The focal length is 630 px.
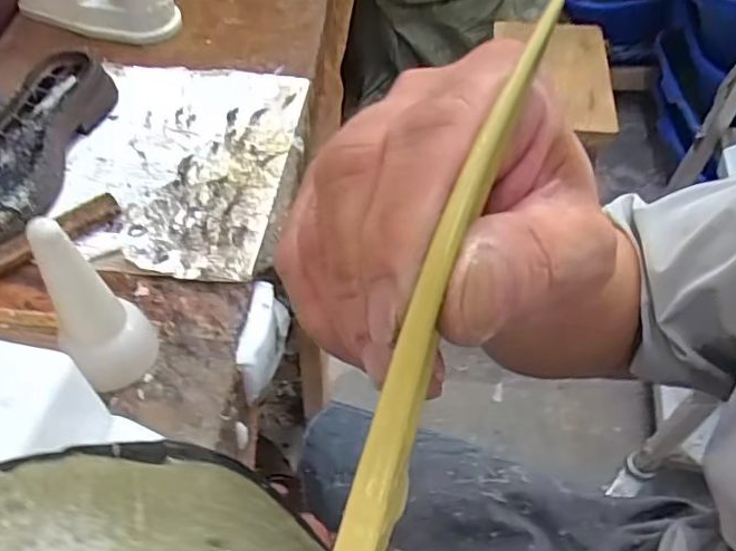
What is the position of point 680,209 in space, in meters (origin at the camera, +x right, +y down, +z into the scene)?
(0.164, -0.033, 0.355)

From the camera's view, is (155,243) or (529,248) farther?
(155,243)

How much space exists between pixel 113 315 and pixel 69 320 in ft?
0.094

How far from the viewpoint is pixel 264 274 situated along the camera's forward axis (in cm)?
51.9

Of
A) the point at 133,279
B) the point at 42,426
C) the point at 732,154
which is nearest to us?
the point at 42,426

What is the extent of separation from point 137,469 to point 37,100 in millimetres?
601

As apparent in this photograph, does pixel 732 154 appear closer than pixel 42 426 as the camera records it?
No

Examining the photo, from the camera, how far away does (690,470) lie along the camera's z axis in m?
0.541

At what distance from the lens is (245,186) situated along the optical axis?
1.888 feet

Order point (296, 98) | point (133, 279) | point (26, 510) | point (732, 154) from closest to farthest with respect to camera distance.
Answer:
point (26, 510)
point (133, 279)
point (296, 98)
point (732, 154)

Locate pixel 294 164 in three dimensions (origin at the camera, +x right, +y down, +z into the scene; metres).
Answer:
(-0.073, -0.103, 0.602)

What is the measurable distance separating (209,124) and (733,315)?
1.608ft

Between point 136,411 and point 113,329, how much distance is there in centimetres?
6.1

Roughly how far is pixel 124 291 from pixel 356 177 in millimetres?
423

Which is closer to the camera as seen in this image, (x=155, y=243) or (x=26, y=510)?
(x=26, y=510)

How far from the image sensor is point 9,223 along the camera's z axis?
1.655ft

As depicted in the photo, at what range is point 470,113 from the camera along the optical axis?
0.409 feet

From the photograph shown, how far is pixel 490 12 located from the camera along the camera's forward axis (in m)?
1.376

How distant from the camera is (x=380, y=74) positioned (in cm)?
151.0

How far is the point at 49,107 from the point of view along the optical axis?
23.82 inches

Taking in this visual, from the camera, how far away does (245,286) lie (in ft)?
1.646

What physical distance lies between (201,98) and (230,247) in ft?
0.720

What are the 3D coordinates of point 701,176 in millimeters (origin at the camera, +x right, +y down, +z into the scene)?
(516, -149, 1057)
